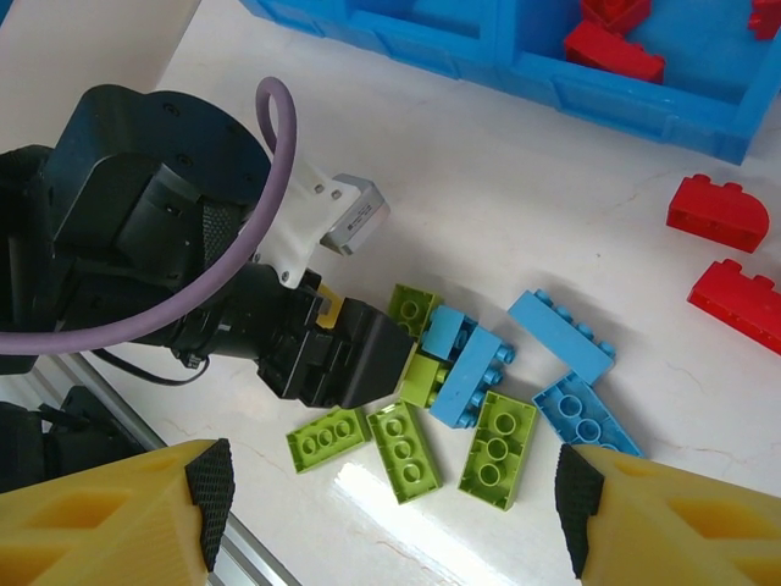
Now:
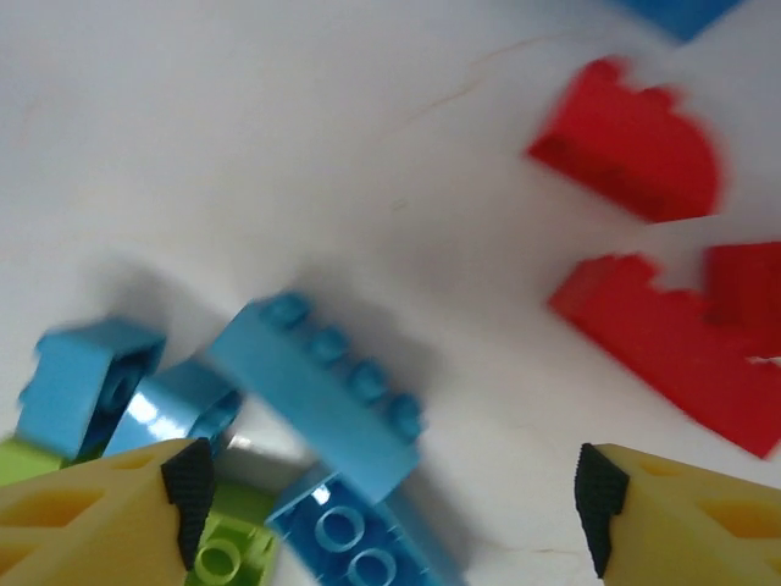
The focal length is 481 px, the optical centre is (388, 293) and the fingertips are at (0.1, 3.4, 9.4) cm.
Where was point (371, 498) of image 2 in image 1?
[586, 380]
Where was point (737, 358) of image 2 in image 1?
out of view
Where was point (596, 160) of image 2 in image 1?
[697, 219]
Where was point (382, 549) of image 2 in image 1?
[593, 419]
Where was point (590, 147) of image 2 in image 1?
[691, 213]
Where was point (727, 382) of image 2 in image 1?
out of view
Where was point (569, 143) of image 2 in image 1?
[680, 213]
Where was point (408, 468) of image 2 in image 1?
[606, 365]
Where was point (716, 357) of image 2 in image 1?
out of view
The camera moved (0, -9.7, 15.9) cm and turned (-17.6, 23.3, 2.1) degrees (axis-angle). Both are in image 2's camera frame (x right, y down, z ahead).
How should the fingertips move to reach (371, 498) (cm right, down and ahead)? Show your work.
Match in image 1: (586, 380)
Lens distortion: small
Corrected for the turn = (586, 380) rotated by (17.6, -23.3, -2.1) degrees = (379, 225)
Shift in y = 225 - 498 = -273 px
Pixels from centre = 225 - 293 = -68 px
Depth = (focal length · move down - pixels from centre · move ahead) / shift = (481 · (-9.7) - (-68) · 15.9) / (-273) = (-4665.7 - (-1081.2)) / (-273) = -3584.5 / (-273) = 13.1 cm
Right of the camera = (x - centre x) · depth / focal length = (371 - 388) · 13.1 / 481 = -0.5 cm
Down from the camera = (y - centre y) · depth / focal length = (498 - 293) · 13.1 / 481 = 5.6 cm
From the fingertips = (right, down, depth) - fingertips = (-0.5, 5.6, 13.1) - (0.1, 3.4, 9.4) = (-0.6, 2.2, 3.7) cm
Would closing now pinch that exact spot? no
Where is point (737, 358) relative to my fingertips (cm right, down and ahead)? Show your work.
Match in image 1: out of view, so can't triangulate
Estimated depth ≈ 12.4 cm
Right of the camera = (x - centre x) · depth / focal length = (737 - 388) · 12.4 / 481 = 9.0 cm
Down from the camera = (y - centre y) · depth / focal length = (358 - 293) · 12.4 / 481 = 1.7 cm
From the fingertips = (right, down, depth) - fingertips = (9.0, 1.7, 12.4) - (0.1, 3.4, 9.4) = (8.9, -1.7, 3.0) cm
Would closing now pinch that exact spot? no
